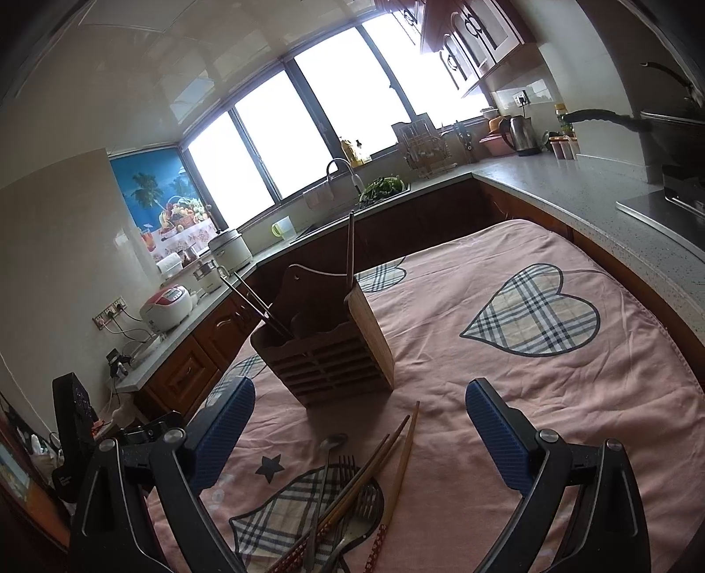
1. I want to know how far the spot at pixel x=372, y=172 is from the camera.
I'd estimate 177.4 centimeters.
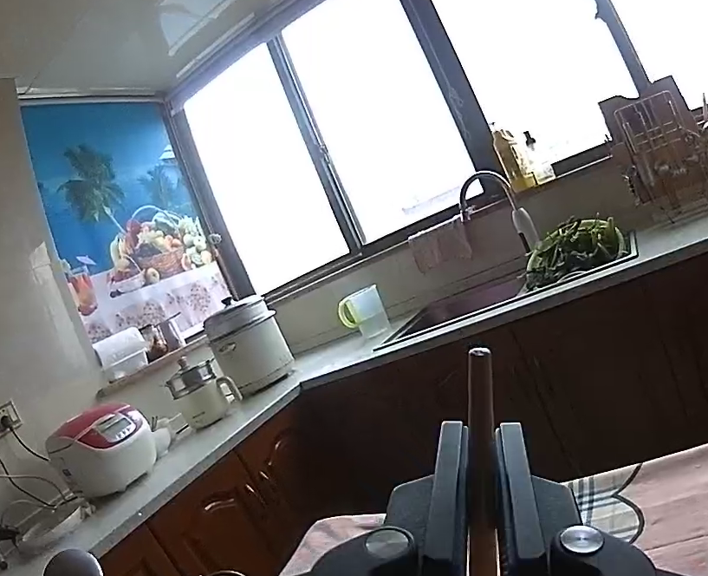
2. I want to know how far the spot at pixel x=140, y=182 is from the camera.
I'd estimate 232.1 centimeters.
